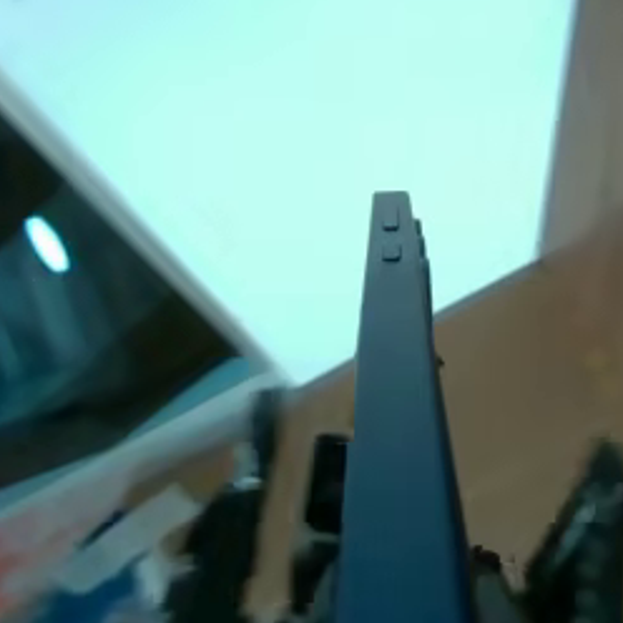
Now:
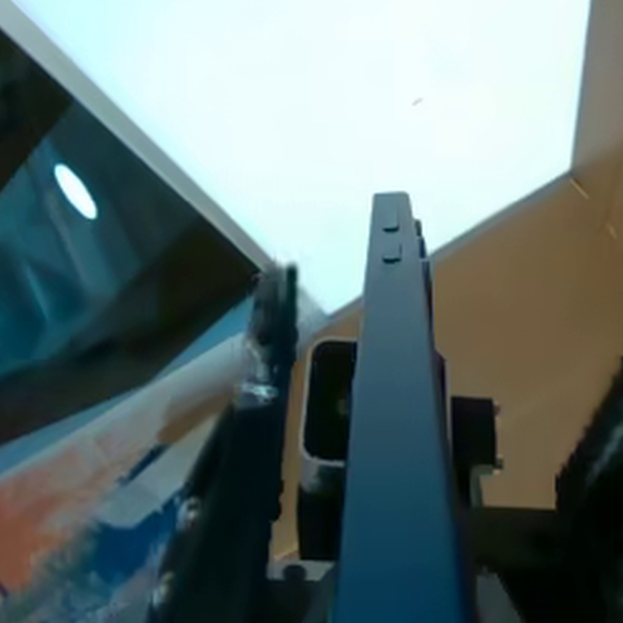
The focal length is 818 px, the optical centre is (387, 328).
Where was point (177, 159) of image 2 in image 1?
[162, 238]
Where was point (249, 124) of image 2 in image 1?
[233, 209]
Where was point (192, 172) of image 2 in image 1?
[175, 250]
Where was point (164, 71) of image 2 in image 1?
[158, 160]
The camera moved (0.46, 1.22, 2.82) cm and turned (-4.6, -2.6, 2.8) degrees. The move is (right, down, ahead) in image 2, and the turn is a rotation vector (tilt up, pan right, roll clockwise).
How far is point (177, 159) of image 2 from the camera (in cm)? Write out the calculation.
In image 1: (162, 238)
Lens distortion: small
With the camera's turn undone = (162, 238) rotated by (4.6, 2.6, -2.8) degrees = (193, 183)
Disparity in y = 183 - 159 = 24 px
Pixels from centre = 183 - 328 = -145 px
Depth = (focal length * move down - pixels from centre * move ahead) / disparity = (818 * 1.22 - (-145) * 2.82) / 24 = (997.96 - (-408.9)) / 24 = 1406.86 / 24 = 58.6 cm
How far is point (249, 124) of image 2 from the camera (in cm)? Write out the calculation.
In image 1: (233, 209)
Lens distortion: small
With the camera's turn undone = (233, 209) rotated by (4.6, 2.6, -2.8) degrees = (262, 149)
Disparity in y = 149 - 124 = 25 px
Pixels from centre = 149 - 328 = -179 px
Depth = (focal length * move down - pixels from centre * move ahead) / disparity = (818 * 1.22 - (-179) * 2.82) / 25 = (997.96 - (-504.78)) / 25 = 1502.74 / 25 = 60.1 cm
